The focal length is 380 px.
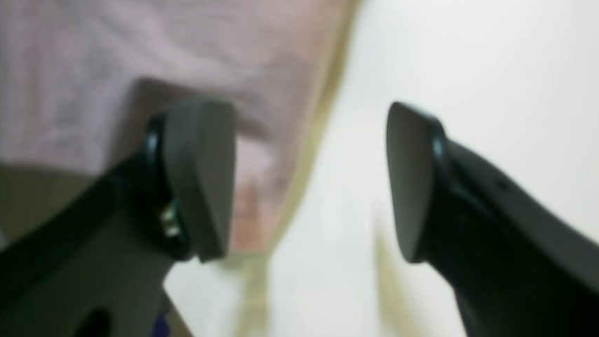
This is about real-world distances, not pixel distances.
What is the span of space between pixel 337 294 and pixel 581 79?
0.415 feet

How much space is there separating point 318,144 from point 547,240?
11.2cm

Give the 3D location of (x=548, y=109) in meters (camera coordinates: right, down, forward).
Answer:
(0.092, -0.022, 0.137)

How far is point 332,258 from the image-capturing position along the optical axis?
0.17 metres

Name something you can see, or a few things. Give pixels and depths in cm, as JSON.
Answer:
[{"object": "table", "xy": [559, 43], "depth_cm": 13.5}]

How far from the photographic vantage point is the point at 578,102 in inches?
5.29

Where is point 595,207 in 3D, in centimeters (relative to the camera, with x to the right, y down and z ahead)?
(10.7, 1.4, 13.6)

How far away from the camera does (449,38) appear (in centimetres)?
14.6

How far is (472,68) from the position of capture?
0.14 metres

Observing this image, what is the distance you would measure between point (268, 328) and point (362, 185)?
0.08 m

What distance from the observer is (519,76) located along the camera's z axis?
0.14m

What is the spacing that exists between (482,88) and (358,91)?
0.157 feet

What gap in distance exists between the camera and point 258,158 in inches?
6.76

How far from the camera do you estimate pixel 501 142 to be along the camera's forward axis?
14.3 centimetres

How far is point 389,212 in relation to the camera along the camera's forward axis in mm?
158
